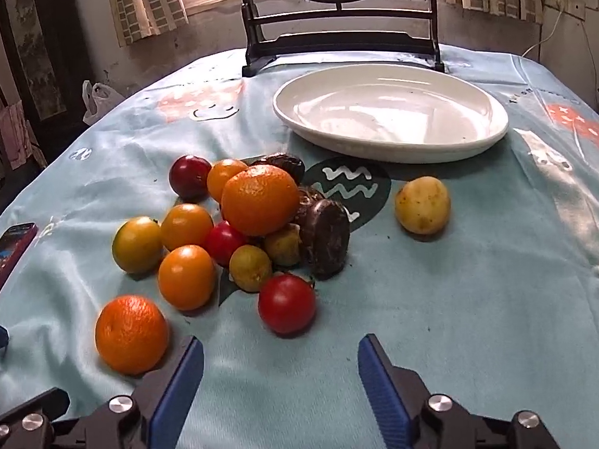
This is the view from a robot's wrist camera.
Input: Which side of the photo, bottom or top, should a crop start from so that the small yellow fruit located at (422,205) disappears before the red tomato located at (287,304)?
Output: Top
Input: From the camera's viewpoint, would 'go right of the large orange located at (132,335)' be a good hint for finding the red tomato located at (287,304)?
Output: Yes
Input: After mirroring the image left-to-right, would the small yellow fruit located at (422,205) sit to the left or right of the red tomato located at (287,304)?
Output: Left
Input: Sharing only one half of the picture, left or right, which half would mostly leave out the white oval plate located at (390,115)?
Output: Left
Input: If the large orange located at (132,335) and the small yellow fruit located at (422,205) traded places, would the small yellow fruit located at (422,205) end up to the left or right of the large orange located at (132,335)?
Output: Left
